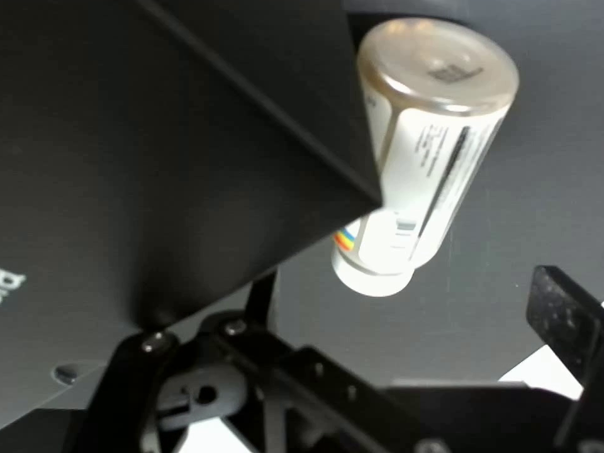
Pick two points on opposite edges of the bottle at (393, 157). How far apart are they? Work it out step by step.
Actual span ~ 11.5 cm
Opposite edges: (336, 274), (459, 26)
Span in pixels = sqrt((459 - 336)**2 + (274 - 26)**2) = 277 px
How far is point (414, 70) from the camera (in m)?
0.14
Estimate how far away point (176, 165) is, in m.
0.07
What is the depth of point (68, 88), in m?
0.06
